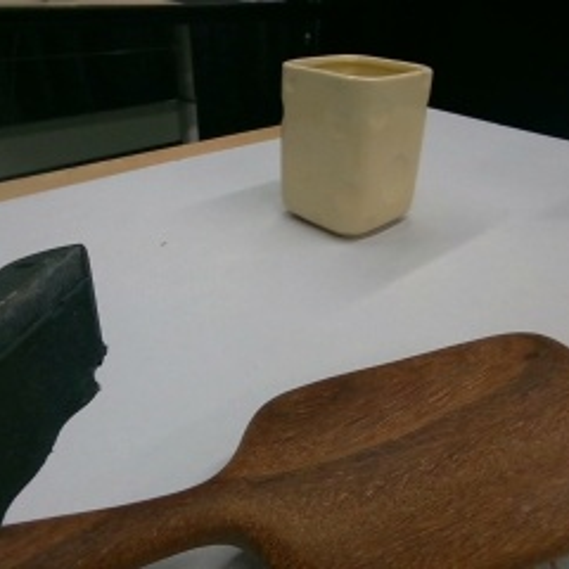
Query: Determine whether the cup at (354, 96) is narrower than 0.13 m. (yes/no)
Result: yes
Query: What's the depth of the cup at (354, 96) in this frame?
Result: Around 31.6 cm.
